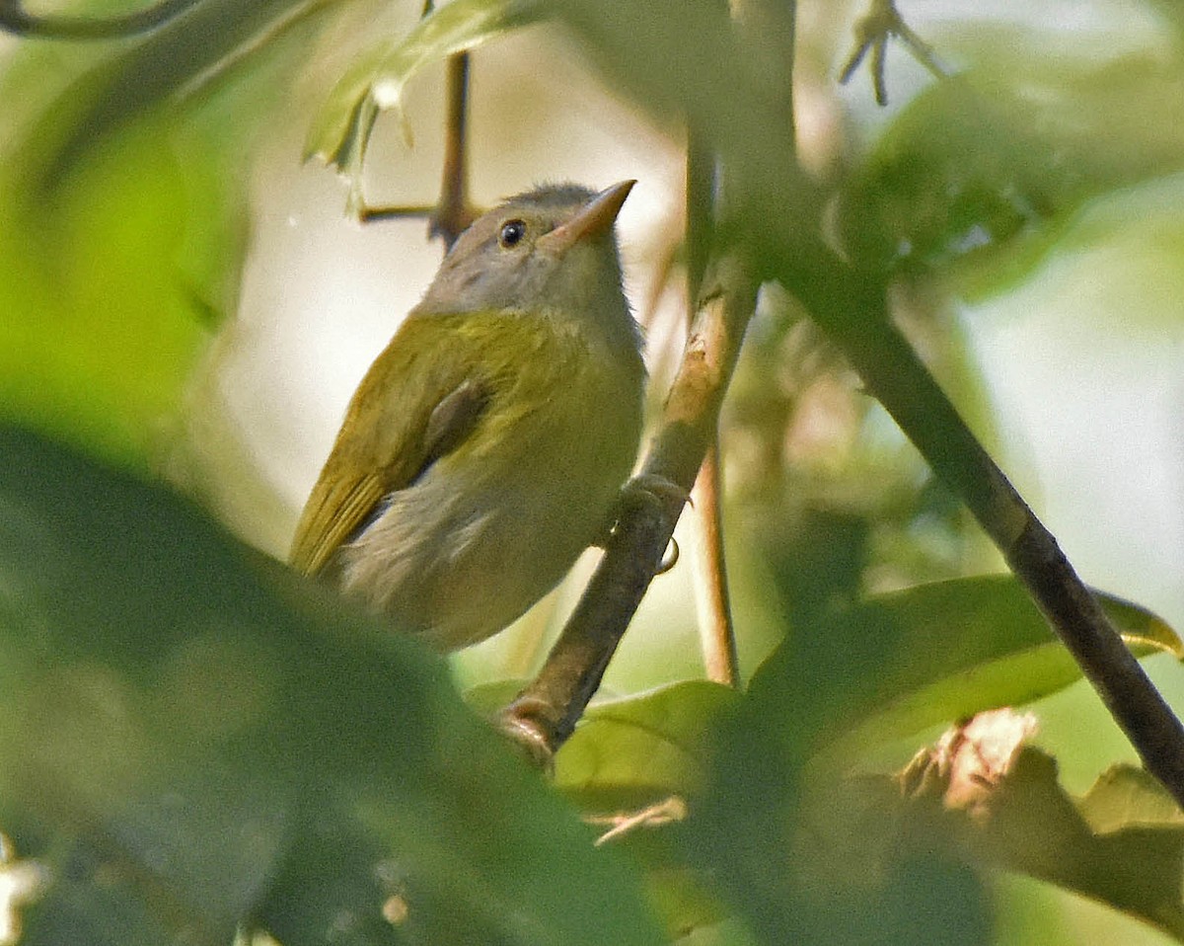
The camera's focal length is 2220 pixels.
To pick up the small bird at pixel (489, 426), how wide is it across in meters? Answer: roughly 0.051 m
Need depth of the small bird at pixel (489, 426) from the camera. Use meters. Answer: roughly 0.404 m
